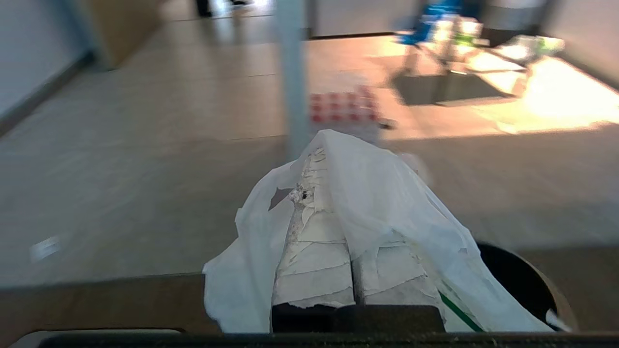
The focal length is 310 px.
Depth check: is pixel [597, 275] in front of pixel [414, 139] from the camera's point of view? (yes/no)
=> Yes.
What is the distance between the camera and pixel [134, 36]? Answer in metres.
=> Estimated at 2.12m.
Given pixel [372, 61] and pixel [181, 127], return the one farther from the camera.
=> Pixel [372, 61], it's more distant.
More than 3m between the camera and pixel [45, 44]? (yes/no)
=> No.
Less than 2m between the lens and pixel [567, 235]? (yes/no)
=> Yes.
